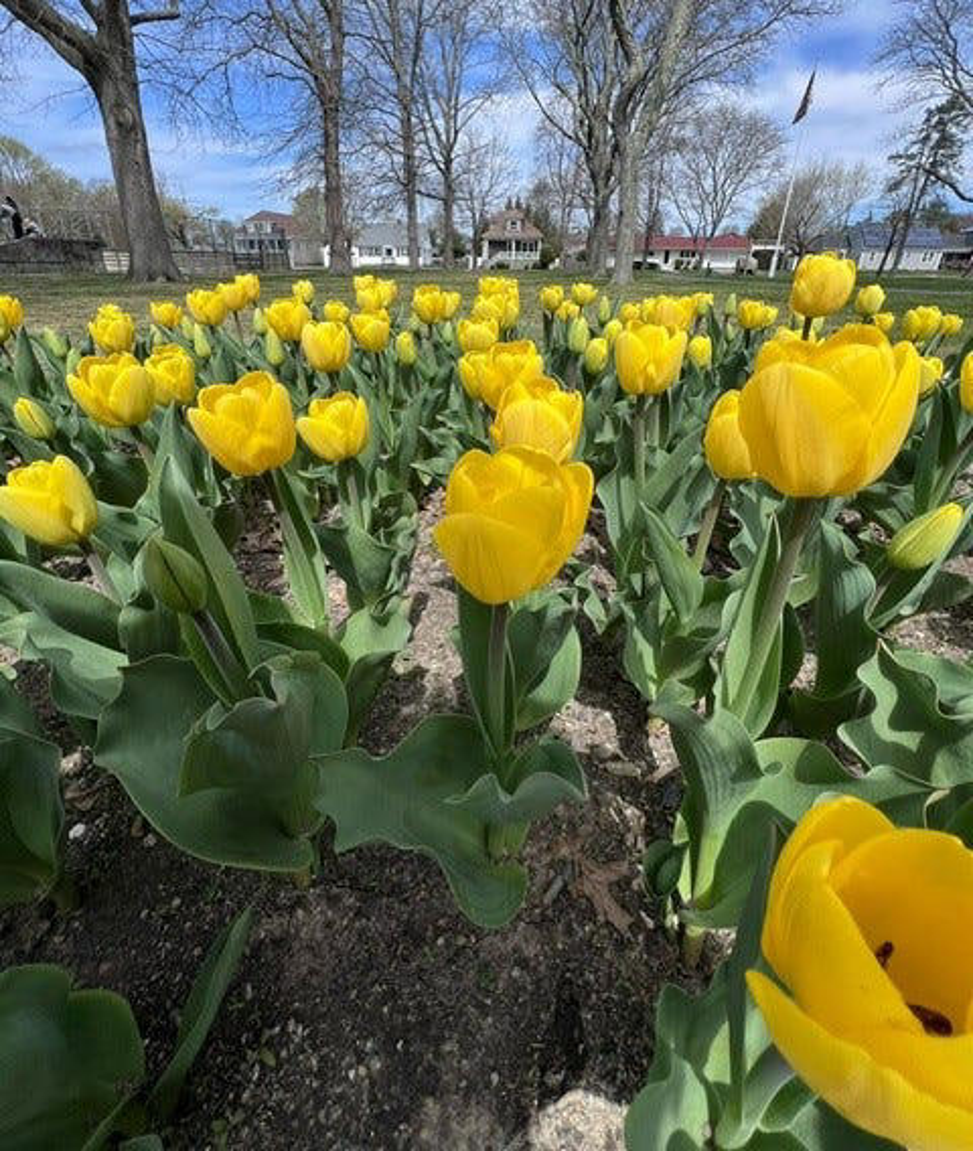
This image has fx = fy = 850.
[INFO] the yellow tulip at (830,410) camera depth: 0.314 m
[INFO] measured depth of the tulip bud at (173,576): 0.348 m
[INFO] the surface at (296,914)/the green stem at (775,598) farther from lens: the surface at (296,914)
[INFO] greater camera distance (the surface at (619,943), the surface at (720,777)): the surface at (619,943)
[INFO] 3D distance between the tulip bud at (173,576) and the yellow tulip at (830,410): 0.265 m
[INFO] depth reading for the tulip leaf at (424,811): 0.401 m
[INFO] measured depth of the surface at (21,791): 0.428 m
